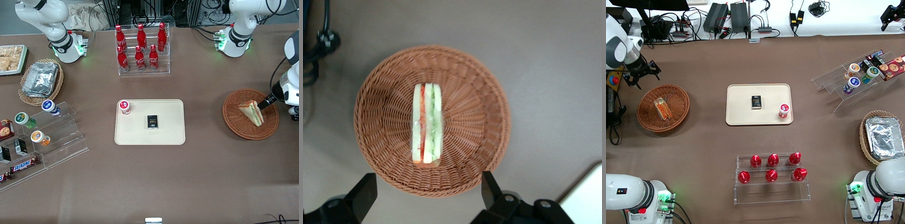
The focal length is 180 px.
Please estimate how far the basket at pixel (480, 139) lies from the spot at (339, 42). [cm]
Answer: approx 34.4 cm
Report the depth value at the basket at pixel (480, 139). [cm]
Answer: Maybe 38.3 cm.
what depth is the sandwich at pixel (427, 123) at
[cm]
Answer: Looks like 29.6 cm.
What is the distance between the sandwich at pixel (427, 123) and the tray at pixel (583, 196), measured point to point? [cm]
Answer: They're about 39.9 cm apart.
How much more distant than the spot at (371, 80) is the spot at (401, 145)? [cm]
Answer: 6.8 cm more distance.
